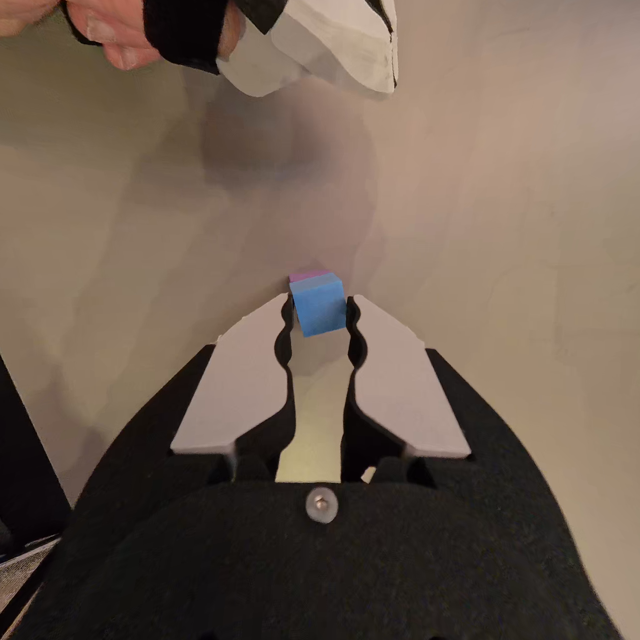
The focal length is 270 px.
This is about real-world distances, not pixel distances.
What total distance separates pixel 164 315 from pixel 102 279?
40mm

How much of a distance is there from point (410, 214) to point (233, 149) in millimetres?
116

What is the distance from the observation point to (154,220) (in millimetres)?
160

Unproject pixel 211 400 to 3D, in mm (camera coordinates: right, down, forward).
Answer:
(-30, 22, 73)

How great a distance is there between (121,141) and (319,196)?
114mm

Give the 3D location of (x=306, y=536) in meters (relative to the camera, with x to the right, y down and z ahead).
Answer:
(-0.002, 0.037, 0.045)

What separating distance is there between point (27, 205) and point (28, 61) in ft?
0.231

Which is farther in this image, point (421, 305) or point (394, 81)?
point (421, 305)

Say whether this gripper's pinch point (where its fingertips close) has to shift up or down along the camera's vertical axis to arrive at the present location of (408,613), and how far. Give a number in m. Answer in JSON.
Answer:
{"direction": "down", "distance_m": 0.052}

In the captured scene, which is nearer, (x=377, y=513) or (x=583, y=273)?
(x=377, y=513)

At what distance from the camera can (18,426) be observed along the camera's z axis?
210mm

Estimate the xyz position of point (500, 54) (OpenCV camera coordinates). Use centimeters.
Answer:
(10.8, -16.0, 16.2)

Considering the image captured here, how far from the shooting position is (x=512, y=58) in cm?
16.3

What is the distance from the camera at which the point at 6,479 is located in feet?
0.718

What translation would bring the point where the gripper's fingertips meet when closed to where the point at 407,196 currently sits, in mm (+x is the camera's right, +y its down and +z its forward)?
(56, -70, 32)

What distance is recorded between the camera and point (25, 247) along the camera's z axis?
15.5cm

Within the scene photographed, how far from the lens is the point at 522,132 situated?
174 mm

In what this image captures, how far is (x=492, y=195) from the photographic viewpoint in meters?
0.181

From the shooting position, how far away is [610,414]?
24.0 cm

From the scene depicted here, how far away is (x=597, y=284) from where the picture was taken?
207 millimetres

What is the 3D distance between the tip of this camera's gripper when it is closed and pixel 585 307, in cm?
21.8

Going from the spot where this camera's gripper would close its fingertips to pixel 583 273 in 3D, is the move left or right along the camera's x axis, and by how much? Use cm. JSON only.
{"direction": "right", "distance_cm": 19.9}

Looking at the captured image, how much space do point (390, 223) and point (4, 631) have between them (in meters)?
0.878

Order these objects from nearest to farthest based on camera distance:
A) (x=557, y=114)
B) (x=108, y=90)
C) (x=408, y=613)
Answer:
1. (x=408, y=613)
2. (x=108, y=90)
3. (x=557, y=114)

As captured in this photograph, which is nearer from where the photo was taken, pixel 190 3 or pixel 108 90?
pixel 190 3

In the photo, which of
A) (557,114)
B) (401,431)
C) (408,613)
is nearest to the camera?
(408,613)

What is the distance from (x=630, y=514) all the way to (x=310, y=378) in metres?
0.368
